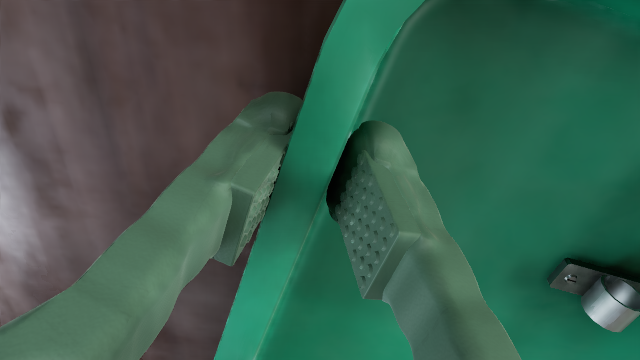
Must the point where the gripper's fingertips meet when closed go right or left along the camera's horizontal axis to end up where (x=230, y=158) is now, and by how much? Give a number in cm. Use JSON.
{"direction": "left", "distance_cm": 1.8}

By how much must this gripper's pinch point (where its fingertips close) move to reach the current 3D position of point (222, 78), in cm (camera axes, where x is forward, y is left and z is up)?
(8.8, 4.4, 3.9)

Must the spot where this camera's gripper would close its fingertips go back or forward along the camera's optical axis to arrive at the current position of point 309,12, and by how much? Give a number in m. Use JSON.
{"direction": "forward", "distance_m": 0.070}

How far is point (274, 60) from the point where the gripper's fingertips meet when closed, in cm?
9.6

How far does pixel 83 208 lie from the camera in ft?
0.885

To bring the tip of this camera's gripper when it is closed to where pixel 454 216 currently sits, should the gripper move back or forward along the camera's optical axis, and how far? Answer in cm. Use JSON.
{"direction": "forward", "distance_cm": 12.5}

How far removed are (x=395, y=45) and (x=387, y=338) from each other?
0.197 metres

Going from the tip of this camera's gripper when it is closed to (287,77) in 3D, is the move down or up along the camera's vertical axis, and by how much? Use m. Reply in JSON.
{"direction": "up", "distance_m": 0.039}

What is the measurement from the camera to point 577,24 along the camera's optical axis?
0.201 m

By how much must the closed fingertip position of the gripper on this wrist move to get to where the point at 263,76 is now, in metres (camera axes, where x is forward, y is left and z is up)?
(0.087, 0.025, 0.039)

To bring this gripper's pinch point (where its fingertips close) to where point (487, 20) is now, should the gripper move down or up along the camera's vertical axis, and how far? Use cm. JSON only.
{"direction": "up", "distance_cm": 5.8}

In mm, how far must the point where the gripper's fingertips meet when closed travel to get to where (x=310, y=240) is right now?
142

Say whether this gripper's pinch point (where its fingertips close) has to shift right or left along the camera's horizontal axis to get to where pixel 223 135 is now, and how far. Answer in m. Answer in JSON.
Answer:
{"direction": "left", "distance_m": 0.021}

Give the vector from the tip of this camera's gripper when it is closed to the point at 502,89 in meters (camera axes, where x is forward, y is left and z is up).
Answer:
(0.083, -0.082, 0.033)

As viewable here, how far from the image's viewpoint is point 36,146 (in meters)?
0.247

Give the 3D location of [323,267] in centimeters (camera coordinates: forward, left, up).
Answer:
(28.5, -0.2, -5.1)

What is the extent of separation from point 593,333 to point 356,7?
12.08 inches

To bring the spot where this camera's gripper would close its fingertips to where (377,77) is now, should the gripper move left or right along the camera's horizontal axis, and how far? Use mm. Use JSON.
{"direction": "right", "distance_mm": 25}

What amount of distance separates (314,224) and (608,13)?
6.39 inches

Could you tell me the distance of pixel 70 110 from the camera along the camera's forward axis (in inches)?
9.25
